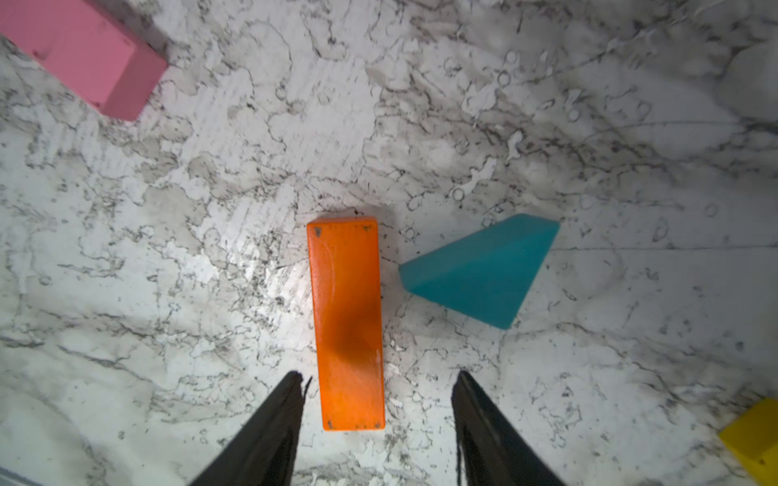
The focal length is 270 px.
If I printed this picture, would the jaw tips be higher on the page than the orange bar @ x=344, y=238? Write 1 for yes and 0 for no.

0

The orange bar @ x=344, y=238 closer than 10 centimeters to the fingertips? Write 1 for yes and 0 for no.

1

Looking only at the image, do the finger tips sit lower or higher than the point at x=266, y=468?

higher

